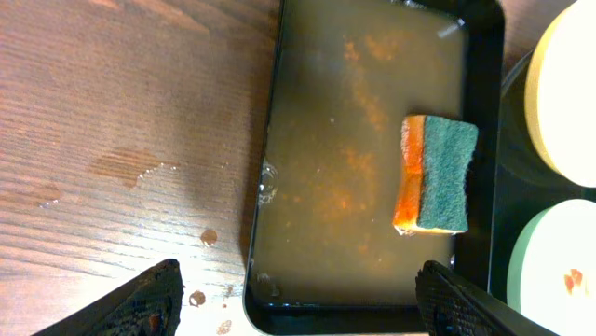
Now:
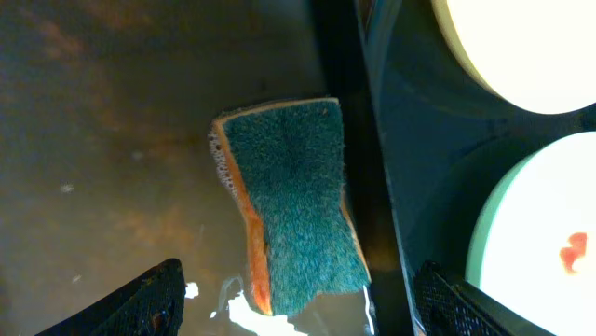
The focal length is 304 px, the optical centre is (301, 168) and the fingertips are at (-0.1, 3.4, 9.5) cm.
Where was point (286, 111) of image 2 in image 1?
[451, 122]
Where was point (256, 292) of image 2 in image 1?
[400, 216]
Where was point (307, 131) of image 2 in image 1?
[459, 136]
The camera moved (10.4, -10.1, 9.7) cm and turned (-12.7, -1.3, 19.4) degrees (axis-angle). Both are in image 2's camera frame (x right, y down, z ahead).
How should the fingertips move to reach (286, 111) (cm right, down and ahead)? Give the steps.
In image 1: (451, 122)
Lens distortion: small
With the camera's turn undone = (451, 122) rotated by (12.7, 1.3, -19.4) degrees = (434, -5)
Parallax in x = 434 - 286 = 148 px
Pixels from centre = 434 - 301 = 133 px
Depth = (focal length * move right - pixels from centre * move ahead) / parallax = (304 * 10.4 - 133 * 9.7) / 148 = (3161.6 - 1290.1) / 148 = 1871.5 / 148 = 12.6 cm
Right of the camera = (x - centre x) * depth / focal length = (286 - 301) * 12.6 / 304 = -0.6 cm
Down from the camera = (y - centre y) * depth / focal length = (111 - 168) * 12.6 / 304 = -2.4 cm
Offset = (right, down, depth) - fingertips = (-0.6, -2.4, 12.6) - (-0.1, 3.4, 9.5) = (-0.5, -5.8, 3.1) cm
Would closing now pinch that exact spot? no
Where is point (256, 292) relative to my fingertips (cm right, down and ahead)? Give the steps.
In image 1: (400, 216)
Lens distortion: small
With the camera's turn undone = (400, 216) rotated by (12.7, 1.3, -19.4) degrees = (407, 112)
Parallax in y = 112 - 292 = -180 px
Pixels from centre = 112 - 168 = -56 px
Depth = (focal length * move down - pixels from centre * move ahead) / parallax = (304 * (-10.1) - (-56) * 9.7) / (-180) = (-3070.4 - (-543.2)) / (-180) = -2527.2 / (-180) = 14.0 cm
Right of the camera = (x - centre x) * depth / focal length = (256 - 301) * 14.0 / 304 = -2.1 cm
Down from the camera = (y - centre y) * depth / focal length = (292 - 168) * 14.0 / 304 = 5.7 cm
Offset = (right, down, depth) - fingertips = (-2.1, 5.7, 14.0) - (-0.1, 3.4, 9.5) = (-2.0, 2.3, 4.5) cm
Would closing now pinch that exact spot? no
